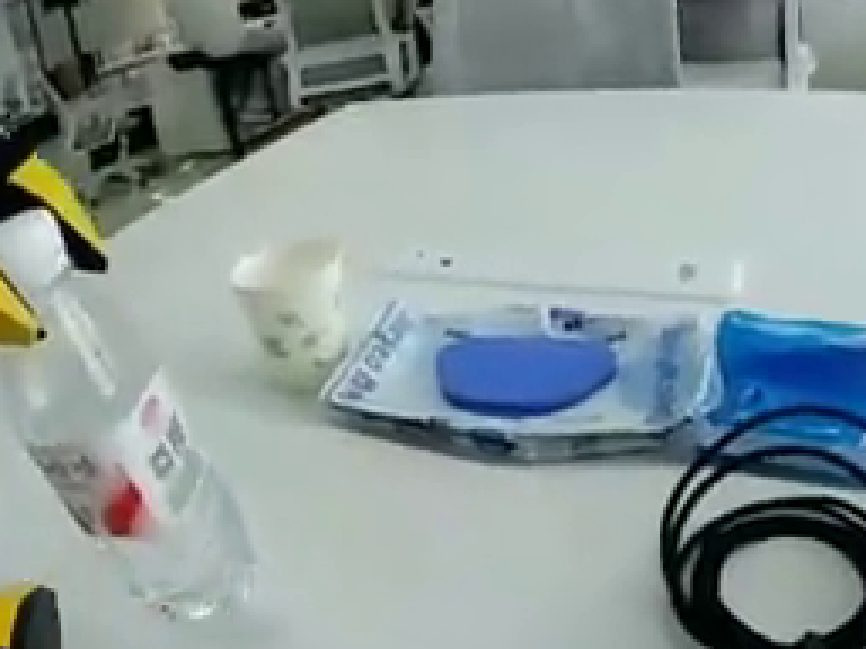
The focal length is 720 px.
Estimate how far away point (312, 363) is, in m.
0.475
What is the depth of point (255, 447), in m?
0.431
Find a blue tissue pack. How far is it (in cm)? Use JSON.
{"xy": [833, 376], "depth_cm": 33.4}
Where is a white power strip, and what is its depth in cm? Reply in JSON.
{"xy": [593, 275], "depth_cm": 55.6}
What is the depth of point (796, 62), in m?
1.779
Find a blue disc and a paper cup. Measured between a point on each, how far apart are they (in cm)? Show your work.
Blue disc: pixel (519, 370), depth ≈ 43.3 cm
Paper cup: pixel (292, 302), depth ≈ 45.2 cm
Difference in the image plane ≈ 14.9 cm
Depth difference = 45.2 - 43.3 = 1.9 cm
Distance = sqrt(difference in the image plane^2 + depth difference^2) = sqrt(14.9^2 + 1.9^2) = 15.0 cm
